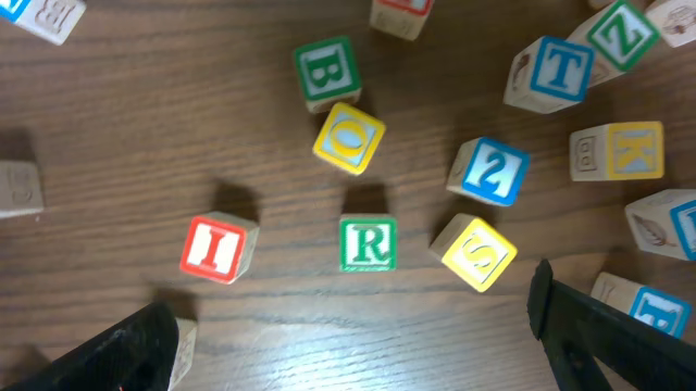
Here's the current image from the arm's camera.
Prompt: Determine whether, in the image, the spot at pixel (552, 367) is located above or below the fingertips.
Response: Below

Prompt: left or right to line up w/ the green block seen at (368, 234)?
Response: Right

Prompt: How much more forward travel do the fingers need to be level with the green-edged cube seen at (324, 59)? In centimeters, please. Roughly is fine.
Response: Around 12 centimeters

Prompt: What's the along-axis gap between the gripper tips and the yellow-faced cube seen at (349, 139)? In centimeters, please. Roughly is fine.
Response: Around 11 centimeters

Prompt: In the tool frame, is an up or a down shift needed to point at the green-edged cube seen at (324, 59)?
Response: Up

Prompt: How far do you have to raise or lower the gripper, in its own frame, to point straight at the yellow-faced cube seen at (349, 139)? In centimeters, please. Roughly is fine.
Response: 2 centimeters up

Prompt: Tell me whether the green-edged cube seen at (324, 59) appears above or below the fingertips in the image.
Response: Above

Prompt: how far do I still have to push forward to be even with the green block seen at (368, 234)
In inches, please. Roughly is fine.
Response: Around 3 inches

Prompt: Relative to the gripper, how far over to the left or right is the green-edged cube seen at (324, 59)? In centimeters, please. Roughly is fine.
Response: 1 centimeter left

